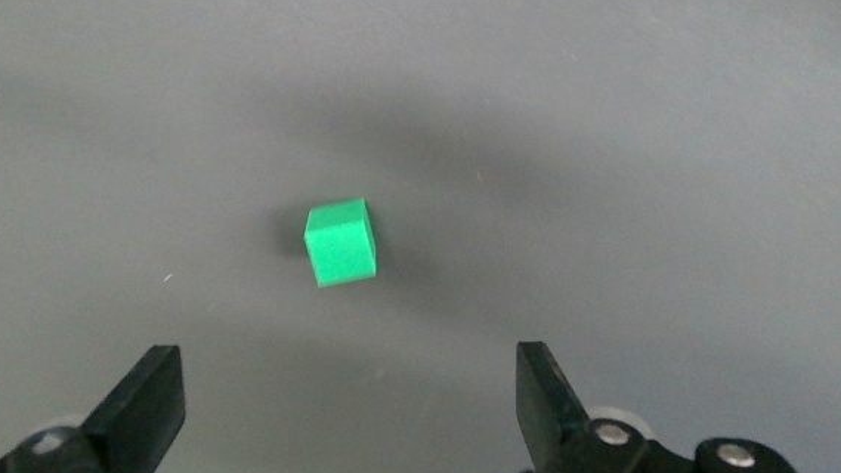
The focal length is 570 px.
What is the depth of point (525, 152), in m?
0.349
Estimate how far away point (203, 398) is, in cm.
39.8
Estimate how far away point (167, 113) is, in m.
0.333
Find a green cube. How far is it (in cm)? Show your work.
Location: (343, 243)
Opposite edges: (332, 204), (347, 281)
Size in pixels = √((347 - 332)² + (281 - 204)²) = 78 px
Physical size ≈ 4.7 cm
Distance from the camera = focal length × physical size / size in pixels = 570 × 4.7 / 78 = 34.3 cm
